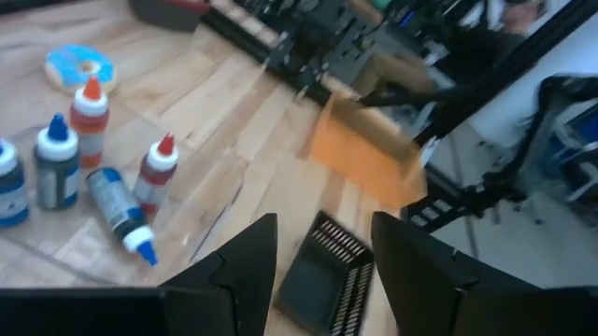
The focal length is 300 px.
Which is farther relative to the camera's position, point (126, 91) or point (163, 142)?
point (126, 91)

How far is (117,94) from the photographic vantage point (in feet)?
1.489

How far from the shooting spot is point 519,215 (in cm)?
321.6

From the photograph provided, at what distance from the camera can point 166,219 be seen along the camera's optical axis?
377 mm

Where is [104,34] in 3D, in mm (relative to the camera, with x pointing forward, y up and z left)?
(515, 236, 339)

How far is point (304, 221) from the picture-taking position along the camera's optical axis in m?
0.497

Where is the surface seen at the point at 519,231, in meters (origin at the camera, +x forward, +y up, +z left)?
(2.968, -0.604, -2.170)

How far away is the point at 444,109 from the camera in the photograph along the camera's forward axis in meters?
0.698

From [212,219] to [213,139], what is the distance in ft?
0.498

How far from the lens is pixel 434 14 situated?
2084 millimetres

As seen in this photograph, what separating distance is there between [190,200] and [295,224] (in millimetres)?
166

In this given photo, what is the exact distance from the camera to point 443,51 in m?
2.064

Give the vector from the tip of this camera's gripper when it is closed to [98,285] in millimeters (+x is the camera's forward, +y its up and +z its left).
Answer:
(190, -95, 213)

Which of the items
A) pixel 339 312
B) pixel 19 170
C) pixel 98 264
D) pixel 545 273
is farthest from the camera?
pixel 545 273

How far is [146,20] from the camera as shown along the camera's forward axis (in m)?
0.589

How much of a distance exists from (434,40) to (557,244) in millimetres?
2814

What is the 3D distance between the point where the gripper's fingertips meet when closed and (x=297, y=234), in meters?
0.373

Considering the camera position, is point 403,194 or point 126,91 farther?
point 403,194

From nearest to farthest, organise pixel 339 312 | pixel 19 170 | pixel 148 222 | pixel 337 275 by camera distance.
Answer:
1. pixel 19 170
2. pixel 148 222
3. pixel 339 312
4. pixel 337 275

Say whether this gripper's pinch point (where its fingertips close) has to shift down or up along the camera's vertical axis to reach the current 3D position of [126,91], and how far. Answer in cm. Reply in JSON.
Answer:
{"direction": "up", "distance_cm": 14.4}

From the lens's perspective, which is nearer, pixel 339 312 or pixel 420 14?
pixel 339 312

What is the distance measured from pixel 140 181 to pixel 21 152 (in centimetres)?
14.3

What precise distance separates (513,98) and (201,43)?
14.830ft

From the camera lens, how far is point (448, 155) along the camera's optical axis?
3.343 meters

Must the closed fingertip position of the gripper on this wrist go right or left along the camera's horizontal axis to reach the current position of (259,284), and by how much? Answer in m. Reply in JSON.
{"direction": "left", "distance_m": 0.021}

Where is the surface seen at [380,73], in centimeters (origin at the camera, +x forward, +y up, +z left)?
(224.7, 72.9, -59.3)

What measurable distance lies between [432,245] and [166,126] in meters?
0.466
